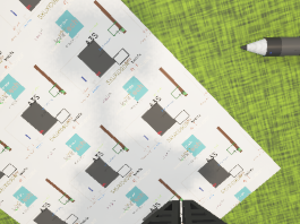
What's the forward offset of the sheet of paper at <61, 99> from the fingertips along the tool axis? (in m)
Around 0.104m forward.
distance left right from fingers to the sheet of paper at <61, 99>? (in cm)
Probably 9.7cm left.
